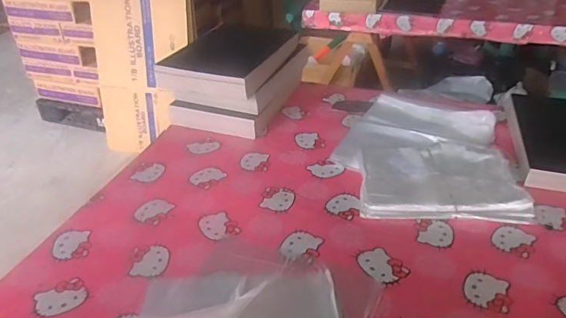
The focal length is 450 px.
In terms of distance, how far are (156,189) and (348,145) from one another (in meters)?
0.489

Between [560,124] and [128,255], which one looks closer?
[128,255]

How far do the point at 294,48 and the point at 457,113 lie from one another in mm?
528

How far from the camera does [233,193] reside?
1.017 metres

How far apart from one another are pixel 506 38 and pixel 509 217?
5.265 feet

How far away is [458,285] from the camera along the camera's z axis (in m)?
0.782

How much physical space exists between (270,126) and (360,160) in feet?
1.021

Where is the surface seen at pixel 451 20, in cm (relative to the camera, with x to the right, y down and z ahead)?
(81.5, -67.0, 224.6)

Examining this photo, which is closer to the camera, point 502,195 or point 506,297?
point 506,297

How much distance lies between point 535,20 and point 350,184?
1752 millimetres

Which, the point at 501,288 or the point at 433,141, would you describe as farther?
the point at 433,141

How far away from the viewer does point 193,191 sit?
3.374ft

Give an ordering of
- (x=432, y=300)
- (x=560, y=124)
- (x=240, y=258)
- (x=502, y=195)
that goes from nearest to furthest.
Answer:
(x=432, y=300) → (x=240, y=258) → (x=502, y=195) → (x=560, y=124)

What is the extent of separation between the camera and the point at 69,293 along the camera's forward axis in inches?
29.92

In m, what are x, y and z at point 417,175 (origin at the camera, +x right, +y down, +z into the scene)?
(0.301, 0.038, 1.023)

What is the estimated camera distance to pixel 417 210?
36.84 inches

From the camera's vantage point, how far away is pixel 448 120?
1.273 m

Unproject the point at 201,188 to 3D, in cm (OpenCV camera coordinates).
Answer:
(-18.8, 6.9, 103.5)

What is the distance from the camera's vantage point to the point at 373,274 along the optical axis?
2.623 ft

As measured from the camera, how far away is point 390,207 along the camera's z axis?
0.943 m

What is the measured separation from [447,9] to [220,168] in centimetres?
188.6

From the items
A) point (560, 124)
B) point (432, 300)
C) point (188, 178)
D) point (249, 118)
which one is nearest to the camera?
point (432, 300)

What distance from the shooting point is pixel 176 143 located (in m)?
1.214
